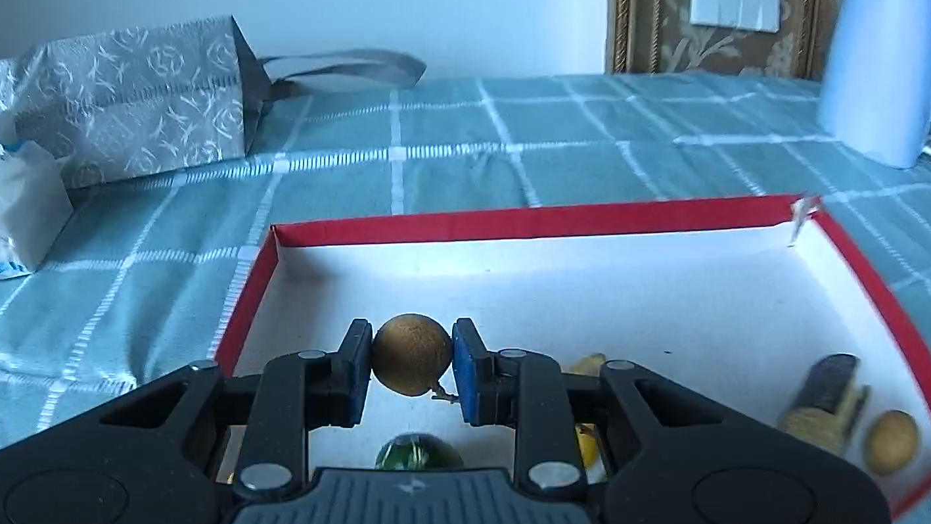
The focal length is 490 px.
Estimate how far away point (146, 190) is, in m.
0.359
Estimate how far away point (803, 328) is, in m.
0.189
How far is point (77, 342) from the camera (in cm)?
22.3
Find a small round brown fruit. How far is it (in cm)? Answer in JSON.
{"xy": [412, 355], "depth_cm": 13.2}
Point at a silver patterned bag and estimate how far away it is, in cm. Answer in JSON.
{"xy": [121, 98], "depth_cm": 35.5}
